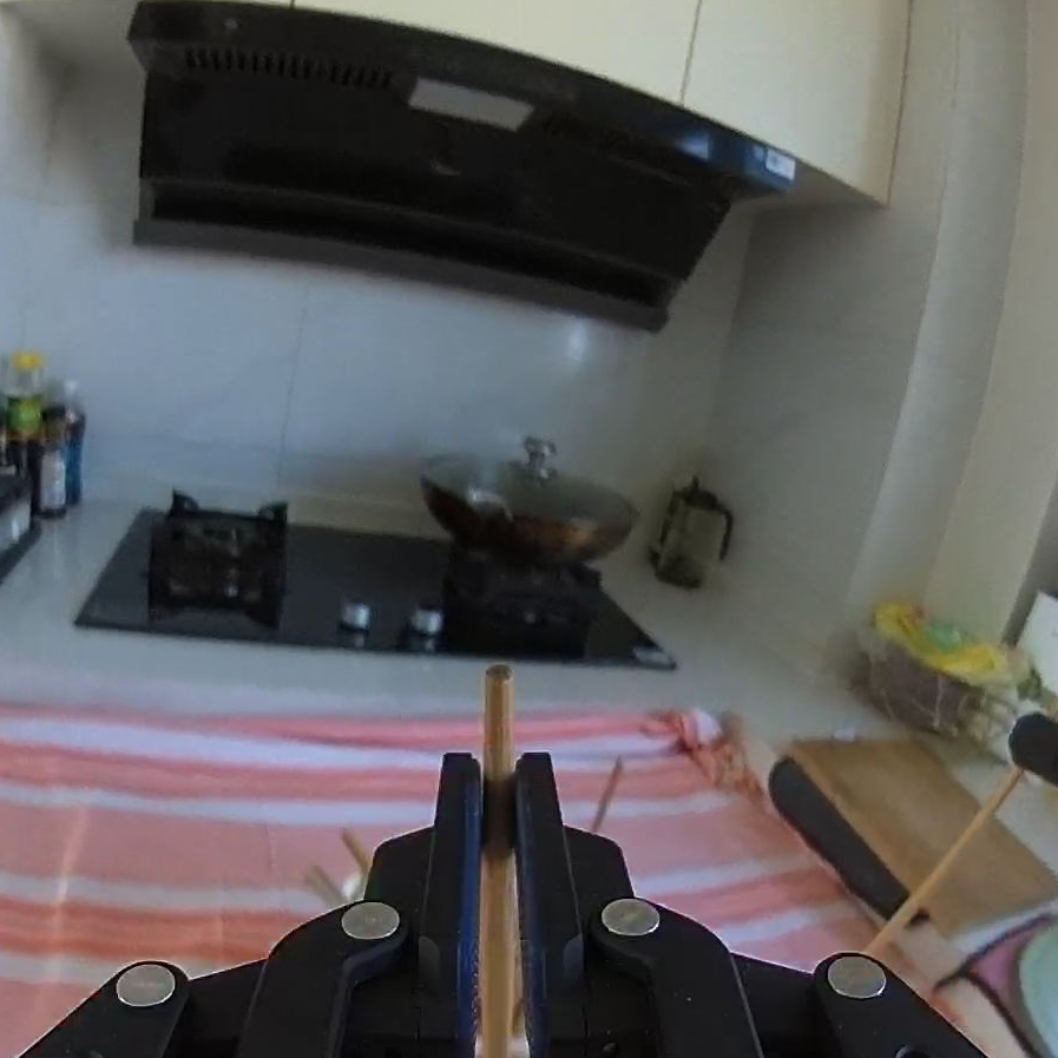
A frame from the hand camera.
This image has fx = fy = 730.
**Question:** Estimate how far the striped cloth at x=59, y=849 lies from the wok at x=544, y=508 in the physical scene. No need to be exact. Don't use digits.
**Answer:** sixty-eight centimetres

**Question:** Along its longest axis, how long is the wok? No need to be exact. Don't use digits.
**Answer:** twenty-nine centimetres

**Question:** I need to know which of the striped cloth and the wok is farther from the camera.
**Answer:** the wok

